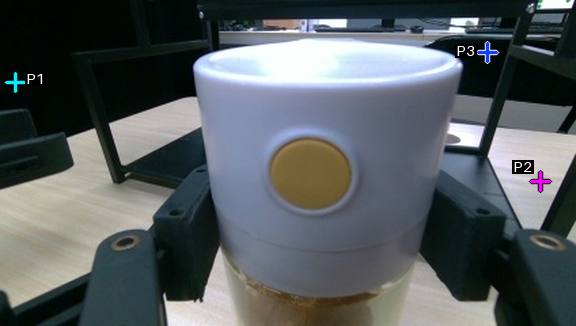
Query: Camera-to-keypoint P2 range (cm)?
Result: Estimated at 34.2 cm.
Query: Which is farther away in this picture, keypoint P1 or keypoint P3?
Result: Keypoint P1 is further away.
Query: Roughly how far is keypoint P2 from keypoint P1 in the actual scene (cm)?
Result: They're about 142.6 cm apart.
